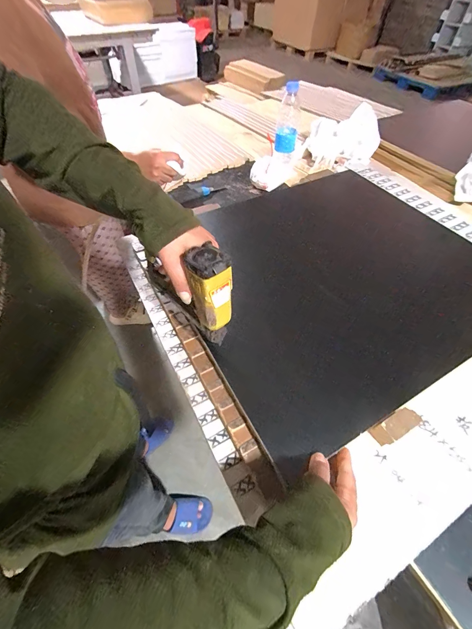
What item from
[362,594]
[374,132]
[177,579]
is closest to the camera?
[177,579]

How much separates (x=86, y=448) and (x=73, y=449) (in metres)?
0.018

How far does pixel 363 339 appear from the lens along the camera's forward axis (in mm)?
771

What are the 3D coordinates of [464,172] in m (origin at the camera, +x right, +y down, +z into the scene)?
(0.579, -0.362, 0.714)

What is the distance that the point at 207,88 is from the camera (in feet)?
7.502

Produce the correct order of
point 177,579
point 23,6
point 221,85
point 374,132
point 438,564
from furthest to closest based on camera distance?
point 221,85 > point 374,132 > point 23,6 > point 438,564 > point 177,579

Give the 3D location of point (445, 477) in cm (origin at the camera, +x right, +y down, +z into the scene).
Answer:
(26.2, 20.3, 35.4)

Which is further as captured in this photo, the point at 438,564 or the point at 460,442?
the point at 460,442

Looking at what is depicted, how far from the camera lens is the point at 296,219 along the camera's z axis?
803 mm

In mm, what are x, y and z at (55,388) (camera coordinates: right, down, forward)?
(-181, 73, 281)

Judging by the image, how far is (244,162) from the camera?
88.6 centimetres

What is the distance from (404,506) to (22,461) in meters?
0.407

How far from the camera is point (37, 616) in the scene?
0.490 ft

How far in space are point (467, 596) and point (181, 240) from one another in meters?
0.490

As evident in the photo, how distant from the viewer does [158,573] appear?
18.5cm

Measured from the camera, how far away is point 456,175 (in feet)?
2.392

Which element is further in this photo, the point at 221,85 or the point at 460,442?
the point at 221,85

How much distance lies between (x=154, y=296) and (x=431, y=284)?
62.5 cm

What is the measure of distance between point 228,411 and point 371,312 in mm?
536

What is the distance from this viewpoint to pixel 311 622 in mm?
275

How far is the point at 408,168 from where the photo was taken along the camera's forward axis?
0.842 m

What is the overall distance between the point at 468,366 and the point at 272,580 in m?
0.433

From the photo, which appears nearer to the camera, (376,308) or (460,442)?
(460,442)
